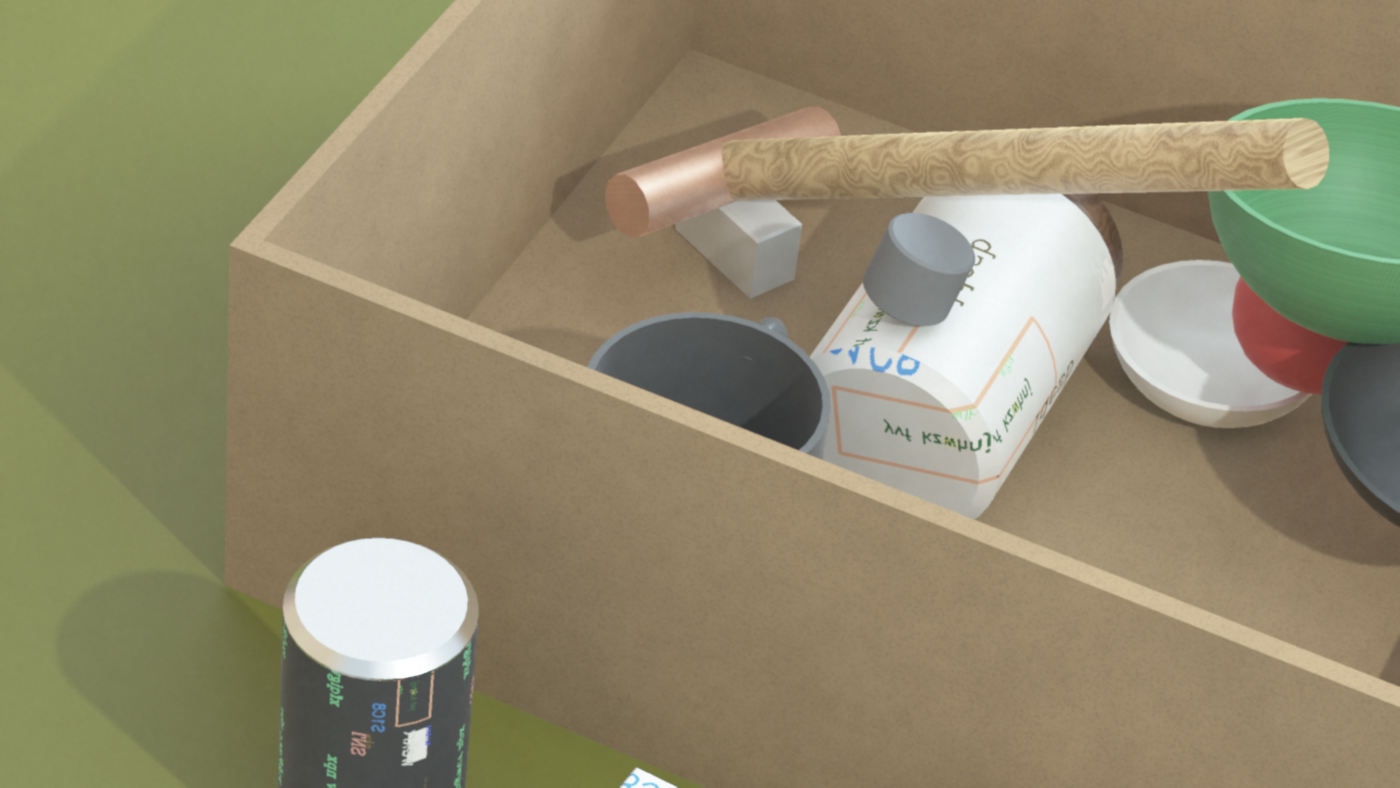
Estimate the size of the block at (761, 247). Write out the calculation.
Actual size ~ 4.5 cm
Endpoints: (719, 208), (794, 278)
Size in the image = sqrt((794 - 719)**2 + (278 - 208)**2) = 103 px
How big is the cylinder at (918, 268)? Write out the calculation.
Actual size ~ 4.3 cm
Endpoints: (894, 318), (943, 221)
Size in the image = sqrt((943 - 894)**2 + (318 - 221)**2) = 109 px
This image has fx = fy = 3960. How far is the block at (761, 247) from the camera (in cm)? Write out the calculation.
Distance from the camera = focal length * actual size / size in the image = 3960 * 4.5 / 103 = 173.0 cm
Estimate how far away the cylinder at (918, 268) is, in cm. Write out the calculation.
Distance from the camera = focal length * actual size / size in the image = 3960 * 4.3 / 109 = 156.2 cm
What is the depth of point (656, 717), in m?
1.44
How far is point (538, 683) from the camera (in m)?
1.45
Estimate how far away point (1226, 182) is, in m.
1.42
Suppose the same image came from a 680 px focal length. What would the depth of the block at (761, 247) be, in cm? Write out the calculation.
Distance from the camera = focal length * actual size / size in the image = 680 * 4.5 / 103 = 29.7 cm
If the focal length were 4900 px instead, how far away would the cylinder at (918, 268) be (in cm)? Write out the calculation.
Distance from the camera = focal length * actual size / size in the image = 4900 * 4.3 / 109 = 193.3 cm
